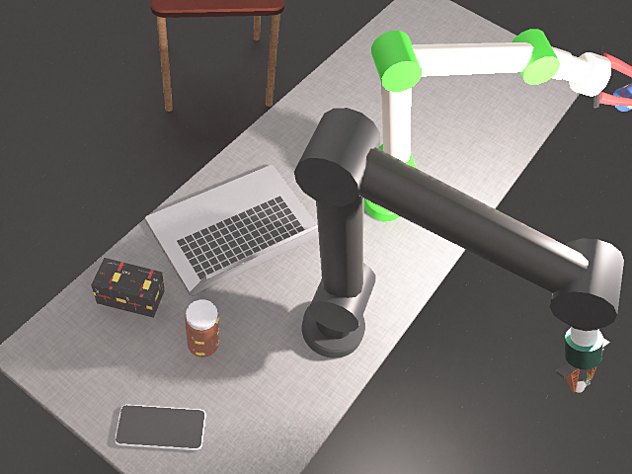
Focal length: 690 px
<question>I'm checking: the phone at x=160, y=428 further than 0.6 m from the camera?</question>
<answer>yes</answer>
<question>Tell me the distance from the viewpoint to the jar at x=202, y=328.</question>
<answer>1.26 m</answer>
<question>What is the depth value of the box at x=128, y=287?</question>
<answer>1.35 m</answer>
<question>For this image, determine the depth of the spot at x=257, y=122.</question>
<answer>1.73 m</answer>
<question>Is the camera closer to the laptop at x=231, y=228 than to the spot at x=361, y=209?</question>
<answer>no</answer>
